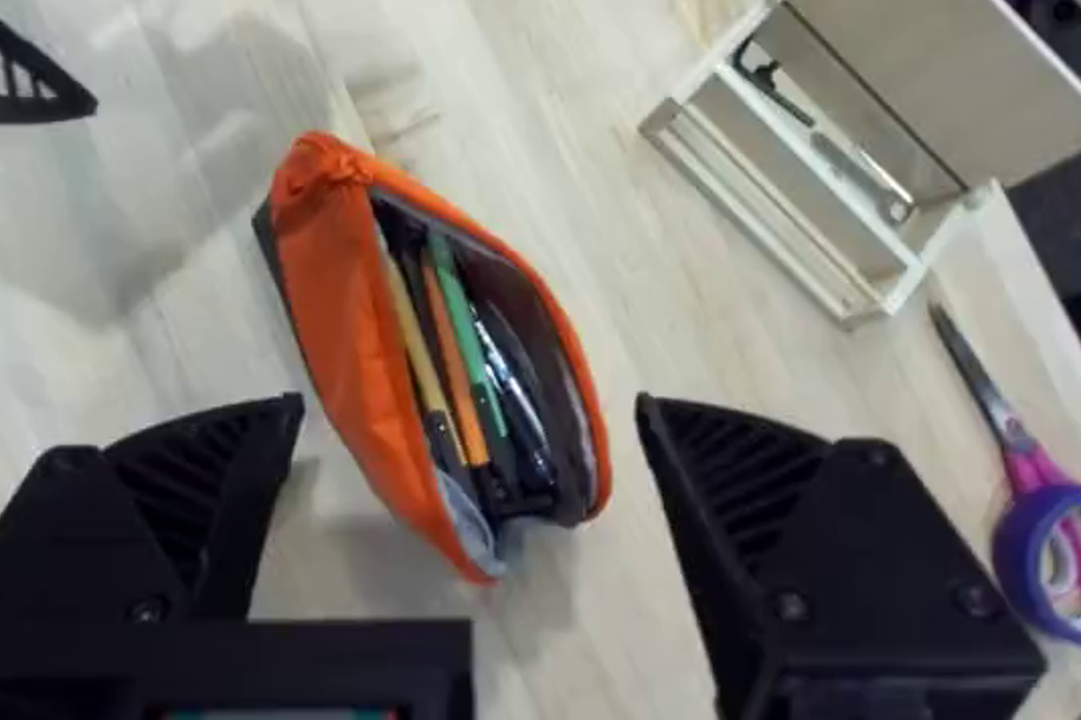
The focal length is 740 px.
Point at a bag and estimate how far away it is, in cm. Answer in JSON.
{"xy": [438, 338], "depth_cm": 37.4}
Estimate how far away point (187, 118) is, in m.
0.40
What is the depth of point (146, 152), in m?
0.39
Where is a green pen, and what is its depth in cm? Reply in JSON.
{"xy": [442, 257], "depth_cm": 37.5}
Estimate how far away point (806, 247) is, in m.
0.46
